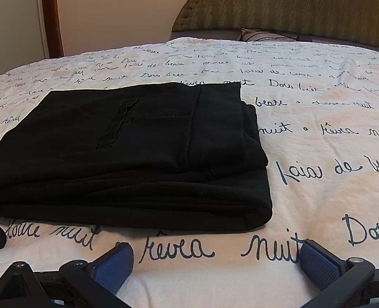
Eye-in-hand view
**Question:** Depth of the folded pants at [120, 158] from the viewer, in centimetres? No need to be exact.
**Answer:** 18 centimetres

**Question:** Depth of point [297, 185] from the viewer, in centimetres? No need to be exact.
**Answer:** 18 centimetres

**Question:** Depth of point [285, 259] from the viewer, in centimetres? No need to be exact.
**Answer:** 13 centimetres

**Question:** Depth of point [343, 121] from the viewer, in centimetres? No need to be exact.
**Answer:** 26 centimetres

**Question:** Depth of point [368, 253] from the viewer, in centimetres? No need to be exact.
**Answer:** 12 centimetres

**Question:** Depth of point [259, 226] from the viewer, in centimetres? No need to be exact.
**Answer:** 15 centimetres

